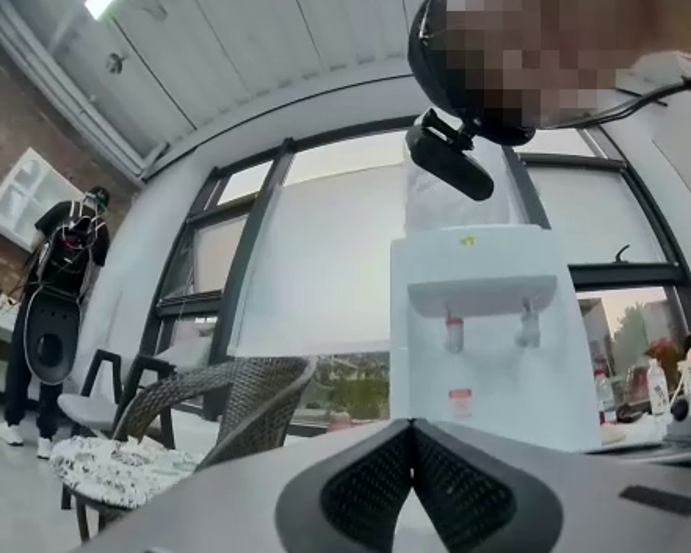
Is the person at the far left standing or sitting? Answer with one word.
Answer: Standing
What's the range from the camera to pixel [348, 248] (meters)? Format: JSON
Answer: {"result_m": 1.308}
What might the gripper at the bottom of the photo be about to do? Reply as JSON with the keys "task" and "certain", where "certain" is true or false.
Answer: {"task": "possibly getting water from the dispenser", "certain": false}
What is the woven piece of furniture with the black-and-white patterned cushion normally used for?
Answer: Sitting on
